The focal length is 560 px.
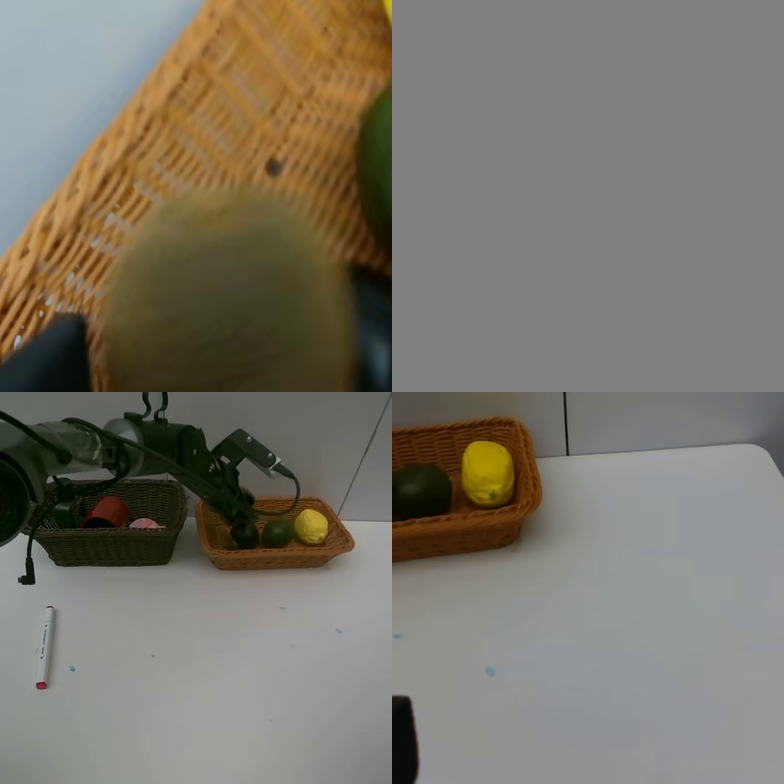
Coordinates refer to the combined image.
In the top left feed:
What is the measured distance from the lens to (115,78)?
0.797ft

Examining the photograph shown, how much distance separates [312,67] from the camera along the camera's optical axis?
0.790 feet

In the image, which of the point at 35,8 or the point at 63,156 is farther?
the point at 63,156

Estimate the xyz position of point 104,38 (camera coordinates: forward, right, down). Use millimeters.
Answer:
(228, -37, -64)

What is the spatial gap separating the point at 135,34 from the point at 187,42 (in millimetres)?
41

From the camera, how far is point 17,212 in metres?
0.256

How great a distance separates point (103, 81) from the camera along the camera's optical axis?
0.240 meters

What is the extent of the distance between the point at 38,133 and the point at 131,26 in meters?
0.059

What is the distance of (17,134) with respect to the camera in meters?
0.229

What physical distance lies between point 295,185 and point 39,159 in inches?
4.34

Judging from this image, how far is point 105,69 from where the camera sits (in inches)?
9.34

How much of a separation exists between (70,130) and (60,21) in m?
0.050

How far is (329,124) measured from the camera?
23.1cm

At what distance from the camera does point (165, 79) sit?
20.1cm

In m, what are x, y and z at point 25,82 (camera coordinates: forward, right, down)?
(0.217, -0.065, -0.044)

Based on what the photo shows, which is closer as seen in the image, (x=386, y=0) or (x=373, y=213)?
(x=373, y=213)

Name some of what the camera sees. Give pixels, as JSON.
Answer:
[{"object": "fuzzy brown kiwi", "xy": [225, 300]}]
